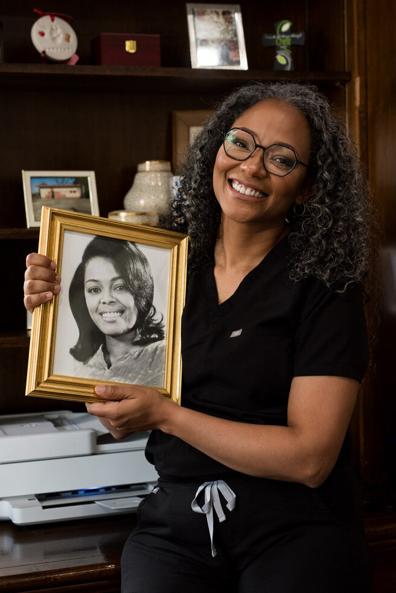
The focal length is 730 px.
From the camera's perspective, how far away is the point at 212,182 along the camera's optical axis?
5.60 feet

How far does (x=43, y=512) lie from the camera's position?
1.87 metres

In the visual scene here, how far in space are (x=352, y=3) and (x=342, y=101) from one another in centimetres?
29

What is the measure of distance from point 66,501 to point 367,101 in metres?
1.43

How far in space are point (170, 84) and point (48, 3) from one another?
18.3 inches

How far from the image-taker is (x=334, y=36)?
2.28 m

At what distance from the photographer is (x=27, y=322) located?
224 cm

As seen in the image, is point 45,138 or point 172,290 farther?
point 45,138

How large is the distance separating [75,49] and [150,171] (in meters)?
0.42

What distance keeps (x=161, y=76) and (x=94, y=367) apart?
3.44 feet

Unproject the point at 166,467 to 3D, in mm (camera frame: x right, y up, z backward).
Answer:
(-64, -353, -1520)

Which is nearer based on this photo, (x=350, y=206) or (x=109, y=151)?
(x=350, y=206)

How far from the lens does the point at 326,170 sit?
153 centimetres

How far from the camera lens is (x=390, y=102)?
2.11m

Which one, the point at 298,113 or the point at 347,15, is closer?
the point at 298,113

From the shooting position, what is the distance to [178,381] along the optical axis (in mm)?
1453

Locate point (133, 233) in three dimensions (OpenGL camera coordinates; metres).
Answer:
(-0.13, 0.12, -1.46)

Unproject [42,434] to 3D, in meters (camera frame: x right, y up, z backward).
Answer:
(-0.40, -0.35, -1.90)

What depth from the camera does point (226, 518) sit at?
142cm

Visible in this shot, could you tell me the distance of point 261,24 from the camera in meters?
2.46

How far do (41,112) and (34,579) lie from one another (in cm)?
138
